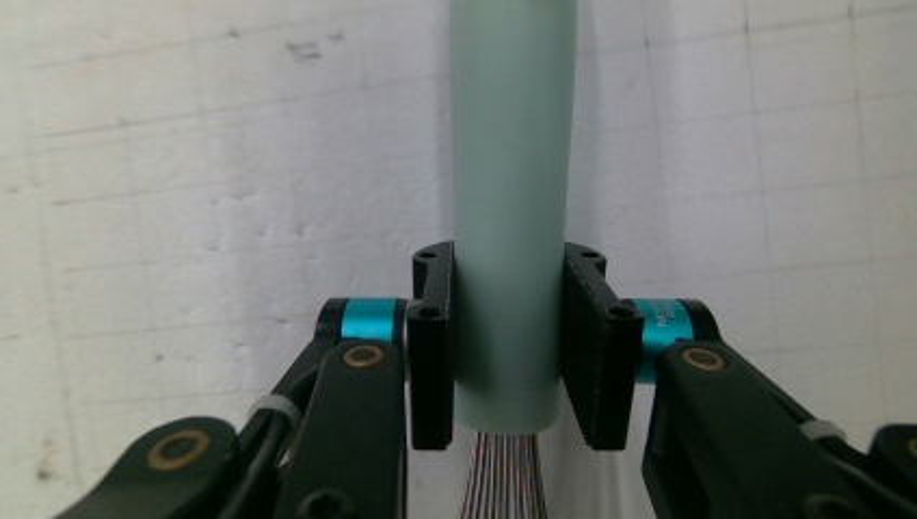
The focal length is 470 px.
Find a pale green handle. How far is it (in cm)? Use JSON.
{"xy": [513, 35], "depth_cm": 7.7}
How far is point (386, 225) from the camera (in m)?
0.12
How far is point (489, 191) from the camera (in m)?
0.08
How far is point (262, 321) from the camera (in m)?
0.13
